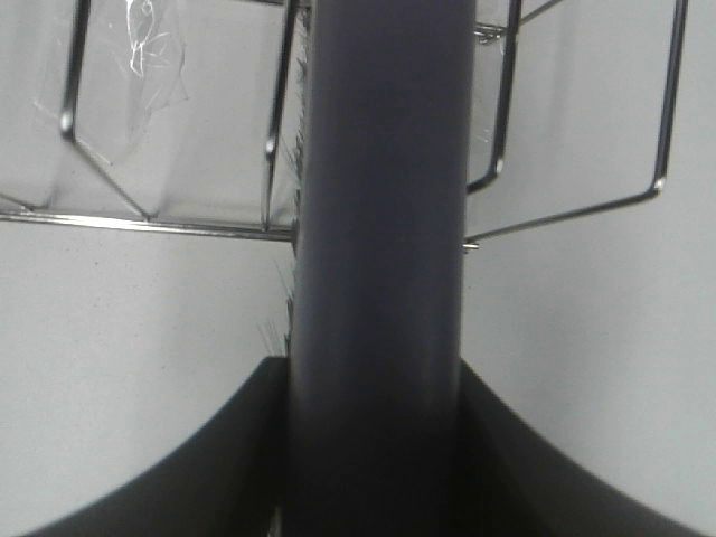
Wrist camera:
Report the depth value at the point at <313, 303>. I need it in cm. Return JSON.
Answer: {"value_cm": 10}
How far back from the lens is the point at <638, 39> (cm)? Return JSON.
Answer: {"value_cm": 23}
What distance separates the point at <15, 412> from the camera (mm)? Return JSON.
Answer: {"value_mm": 188}
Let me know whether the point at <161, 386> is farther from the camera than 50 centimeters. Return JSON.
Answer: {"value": false}
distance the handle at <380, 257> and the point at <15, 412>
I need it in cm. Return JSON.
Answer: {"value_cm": 16}
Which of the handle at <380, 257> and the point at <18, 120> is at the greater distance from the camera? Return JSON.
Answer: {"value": "point at <18, 120>"}
